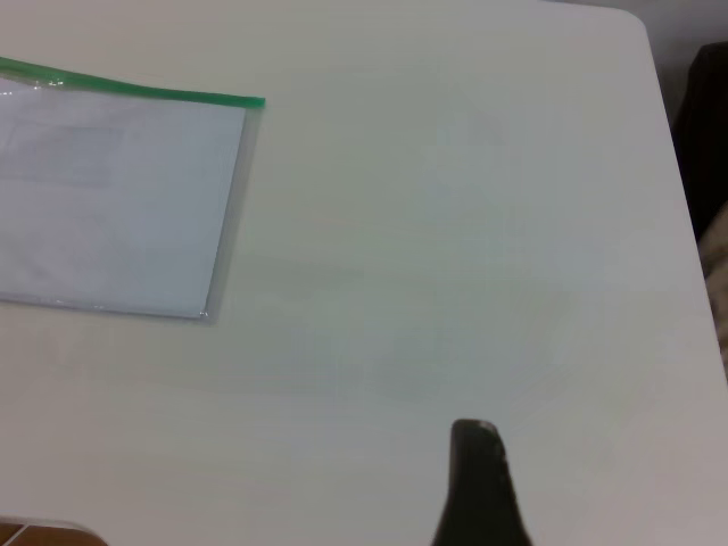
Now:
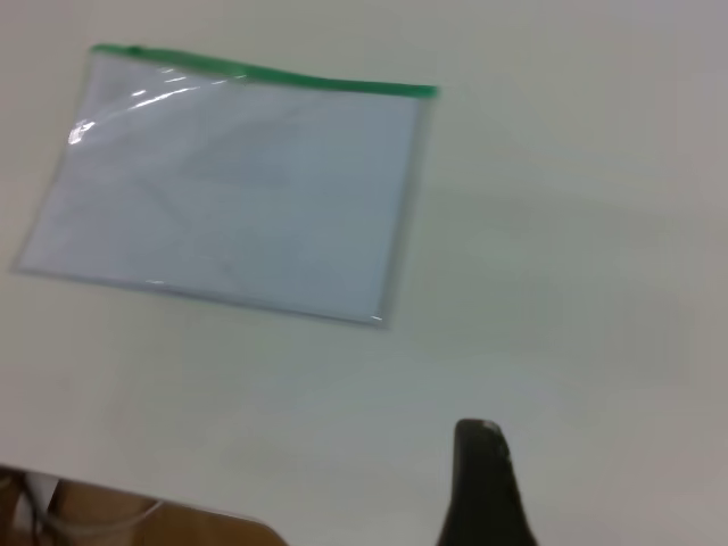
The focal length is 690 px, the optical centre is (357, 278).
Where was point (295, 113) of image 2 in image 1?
[119, 118]
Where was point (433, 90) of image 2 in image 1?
[262, 102]
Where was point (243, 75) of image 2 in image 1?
[63, 82]
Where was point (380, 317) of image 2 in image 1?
[207, 313]
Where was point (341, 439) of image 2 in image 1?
[167, 434]
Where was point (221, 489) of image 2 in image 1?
[33, 496]
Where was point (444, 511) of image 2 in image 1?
[273, 494]
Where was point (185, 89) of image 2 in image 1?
[0, 93]
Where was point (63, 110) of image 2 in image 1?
out of view
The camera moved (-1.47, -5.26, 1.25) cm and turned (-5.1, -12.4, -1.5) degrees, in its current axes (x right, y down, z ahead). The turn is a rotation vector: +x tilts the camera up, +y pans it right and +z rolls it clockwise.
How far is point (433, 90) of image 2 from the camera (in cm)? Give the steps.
Same point in image 1: (262, 102)
Lens distortion: small
Without the rotation = (262, 102) rotated by (5.1, 12.4, 1.5) degrees = (417, 35)
Shift in y = 35 − 90 = -55 px
Pixels from centre = 35 − 278 = -243 px
Depth = (focal length × move down − pixels from centre × move ahead) / shift = (690 × (-5.26) − (-243) × 1.25) / (-55) = (-3629.4 − (-303.75)) / (-55) = -3325.65 / (-55) = 60.5 cm
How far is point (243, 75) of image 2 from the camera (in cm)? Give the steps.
Same point in image 1: (63, 82)
Lens distortion: small
Without the rotation = (63, 82) rotated by (5.1, 12.4, 1.5) degrees = (227, 23)
Shift in y = 23 − 75 = -52 px
Pixels from centre = 23 − 278 = -255 px
Depth = (focal length × move down − pixels from centre × move ahead) / shift = (690 × (-5.26) − (-255) × 1.25) / (-52) = (-3629.4 − (-318.75)) / (-52) = -3310.65 / (-52) = 63.7 cm
